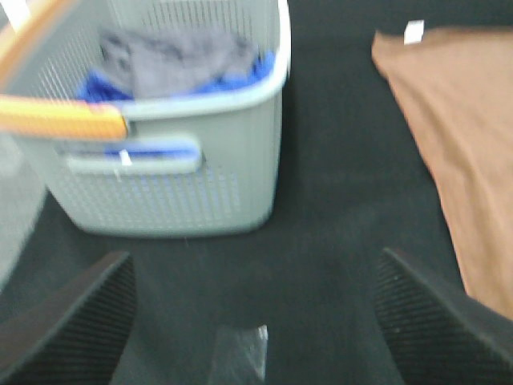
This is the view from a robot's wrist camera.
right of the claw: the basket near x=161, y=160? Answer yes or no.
no
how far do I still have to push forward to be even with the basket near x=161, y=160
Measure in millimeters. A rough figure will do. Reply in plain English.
About 212 millimetres along the axis.
